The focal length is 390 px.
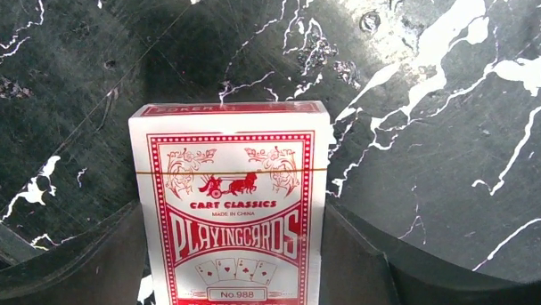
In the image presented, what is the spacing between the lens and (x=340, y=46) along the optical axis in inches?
5.31

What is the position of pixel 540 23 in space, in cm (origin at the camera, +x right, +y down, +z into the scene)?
(8.9, -4.3, 13.5)

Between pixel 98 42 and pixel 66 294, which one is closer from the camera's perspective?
pixel 66 294

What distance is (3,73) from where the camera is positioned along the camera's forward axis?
132 mm

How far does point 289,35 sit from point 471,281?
9.3cm

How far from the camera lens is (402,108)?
5.67 inches

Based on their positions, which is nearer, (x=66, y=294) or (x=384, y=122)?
(x=66, y=294)

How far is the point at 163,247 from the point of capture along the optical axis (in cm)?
13.9

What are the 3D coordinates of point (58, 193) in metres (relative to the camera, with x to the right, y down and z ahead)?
(-0.087, 0.017, 0.151)

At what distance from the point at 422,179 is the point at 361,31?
62mm

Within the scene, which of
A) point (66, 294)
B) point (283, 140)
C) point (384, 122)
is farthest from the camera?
point (384, 122)

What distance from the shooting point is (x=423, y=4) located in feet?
0.43

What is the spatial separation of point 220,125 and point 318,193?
41 millimetres

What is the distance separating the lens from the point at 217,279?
14.5 centimetres

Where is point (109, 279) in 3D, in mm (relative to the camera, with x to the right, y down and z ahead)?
(-42, 33, 96)

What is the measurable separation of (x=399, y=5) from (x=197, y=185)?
3.53 inches

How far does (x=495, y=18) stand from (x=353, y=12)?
47mm

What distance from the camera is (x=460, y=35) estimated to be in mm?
135

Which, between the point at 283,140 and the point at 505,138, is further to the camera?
the point at 505,138

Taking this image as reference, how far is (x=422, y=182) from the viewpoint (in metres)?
0.16

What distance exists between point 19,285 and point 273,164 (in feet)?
0.26

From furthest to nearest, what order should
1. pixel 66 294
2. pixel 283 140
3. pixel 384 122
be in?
pixel 384 122 > pixel 283 140 > pixel 66 294

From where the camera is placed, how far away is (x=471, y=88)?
0.467ft
